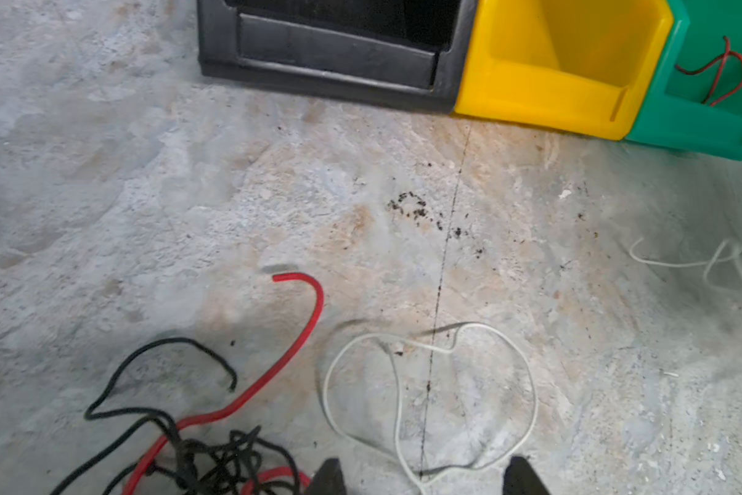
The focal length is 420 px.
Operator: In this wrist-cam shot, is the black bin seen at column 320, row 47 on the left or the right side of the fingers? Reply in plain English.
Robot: The answer is left.
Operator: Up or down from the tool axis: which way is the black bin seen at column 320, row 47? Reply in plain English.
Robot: For pointing at the black bin seen at column 320, row 47, the required vertical shift in the gripper frame is up.
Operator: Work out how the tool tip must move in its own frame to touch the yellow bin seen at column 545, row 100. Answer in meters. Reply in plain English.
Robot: Shift 0.072 m to the right, 0.047 m up and 0.180 m forward.
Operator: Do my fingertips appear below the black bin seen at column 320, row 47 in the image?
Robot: Yes.
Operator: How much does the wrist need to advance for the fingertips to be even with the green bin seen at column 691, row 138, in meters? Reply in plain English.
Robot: Estimated 0.214 m.
